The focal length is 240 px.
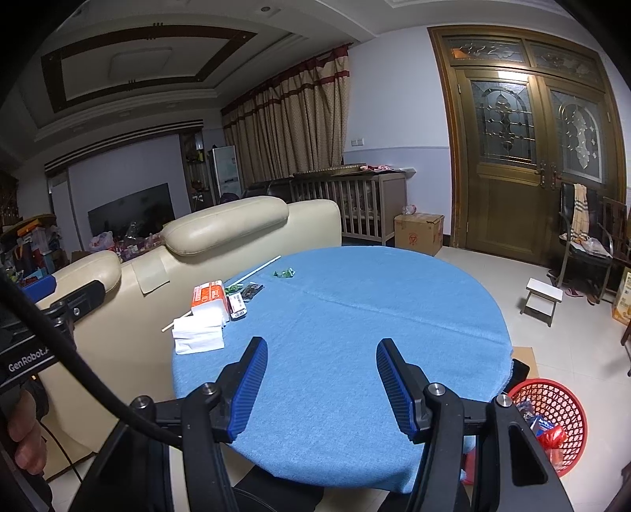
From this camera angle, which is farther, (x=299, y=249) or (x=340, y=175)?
(x=340, y=175)

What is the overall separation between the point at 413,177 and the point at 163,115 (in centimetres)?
452.0

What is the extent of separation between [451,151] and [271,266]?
91.09 inches

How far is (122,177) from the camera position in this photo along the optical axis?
114.96 inches

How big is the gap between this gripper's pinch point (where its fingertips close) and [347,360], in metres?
0.33

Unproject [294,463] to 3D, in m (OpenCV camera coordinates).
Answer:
(-0.033, 0.251, 0.255)

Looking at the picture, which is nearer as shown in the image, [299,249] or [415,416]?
[415,416]

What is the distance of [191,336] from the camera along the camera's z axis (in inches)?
19.67

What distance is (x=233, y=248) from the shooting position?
856mm

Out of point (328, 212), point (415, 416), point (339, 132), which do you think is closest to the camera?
point (415, 416)

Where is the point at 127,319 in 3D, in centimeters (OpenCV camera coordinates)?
(-61.4, 13.5, 58.7)

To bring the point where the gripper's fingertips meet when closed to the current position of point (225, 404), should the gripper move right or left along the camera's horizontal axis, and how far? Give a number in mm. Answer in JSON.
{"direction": "left", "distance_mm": 34}

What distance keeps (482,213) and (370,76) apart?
2.09m

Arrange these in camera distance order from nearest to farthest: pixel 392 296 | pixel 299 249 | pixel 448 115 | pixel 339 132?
pixel 392 296 → pixel 299 249 → pixel 448 115 → pixel 339 132

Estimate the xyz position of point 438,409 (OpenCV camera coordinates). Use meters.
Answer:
(0.041, 0.045, 0.067)

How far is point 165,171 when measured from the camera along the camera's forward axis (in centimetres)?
354.2

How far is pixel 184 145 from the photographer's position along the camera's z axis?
368.7 centimetres

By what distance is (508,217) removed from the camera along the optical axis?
1.91m

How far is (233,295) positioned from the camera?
692 mm

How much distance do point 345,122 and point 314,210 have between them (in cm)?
227.2

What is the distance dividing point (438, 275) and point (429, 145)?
221.1cm

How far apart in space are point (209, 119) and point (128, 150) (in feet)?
5.92

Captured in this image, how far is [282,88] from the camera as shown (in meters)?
2.87

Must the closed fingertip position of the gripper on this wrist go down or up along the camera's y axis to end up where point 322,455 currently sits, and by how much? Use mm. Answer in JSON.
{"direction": "down", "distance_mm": 206}

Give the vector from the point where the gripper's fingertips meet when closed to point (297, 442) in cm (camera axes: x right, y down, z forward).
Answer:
(-3.2, 20.0, 16.0)

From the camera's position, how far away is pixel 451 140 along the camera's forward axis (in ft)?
6.43

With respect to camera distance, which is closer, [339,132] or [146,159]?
[339,132]
